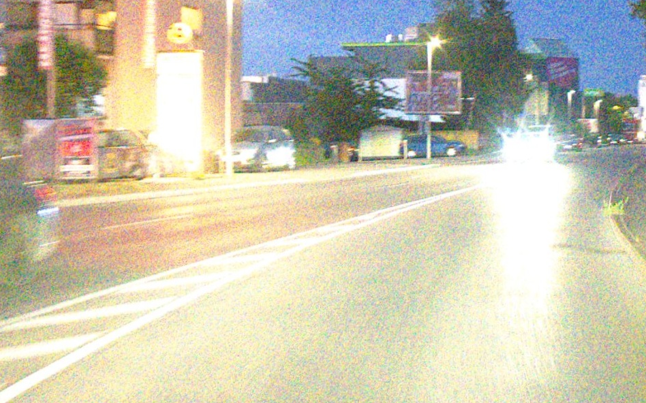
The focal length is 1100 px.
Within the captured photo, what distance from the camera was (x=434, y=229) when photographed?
16.2 metres

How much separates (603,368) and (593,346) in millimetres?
629

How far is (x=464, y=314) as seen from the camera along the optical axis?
8.92 m

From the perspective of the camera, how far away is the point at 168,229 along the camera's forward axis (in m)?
16.6

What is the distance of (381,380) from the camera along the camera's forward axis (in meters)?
6.62

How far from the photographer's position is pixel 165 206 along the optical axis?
2121 centimetres

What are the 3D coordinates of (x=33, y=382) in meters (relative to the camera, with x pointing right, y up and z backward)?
(-1.64, -0.98, -6.49)

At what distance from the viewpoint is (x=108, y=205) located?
21519 mm

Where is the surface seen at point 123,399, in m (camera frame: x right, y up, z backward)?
(-1.09, -1.03, -6.23)

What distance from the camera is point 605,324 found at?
8504mm

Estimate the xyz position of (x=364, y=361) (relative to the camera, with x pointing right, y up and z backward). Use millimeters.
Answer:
(271, -979, -7178)

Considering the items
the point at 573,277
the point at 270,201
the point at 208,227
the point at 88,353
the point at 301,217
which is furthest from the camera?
the point at 270,201

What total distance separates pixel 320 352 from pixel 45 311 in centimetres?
281

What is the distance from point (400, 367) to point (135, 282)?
4.31 meters

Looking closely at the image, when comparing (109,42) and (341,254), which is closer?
(341,254)

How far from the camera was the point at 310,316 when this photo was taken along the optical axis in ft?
28.6

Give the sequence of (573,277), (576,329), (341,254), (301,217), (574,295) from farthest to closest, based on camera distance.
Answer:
(301,217) > (341,254) > (573,277) > (574,295) > (576,329)

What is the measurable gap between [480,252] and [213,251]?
10.5ft

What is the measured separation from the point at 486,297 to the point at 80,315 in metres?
3.49

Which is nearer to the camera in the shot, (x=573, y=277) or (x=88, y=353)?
(x=88, y=353)

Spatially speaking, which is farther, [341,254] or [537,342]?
[341,254]

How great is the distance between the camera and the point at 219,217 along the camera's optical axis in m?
18.9

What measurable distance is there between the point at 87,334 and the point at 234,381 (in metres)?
1.76
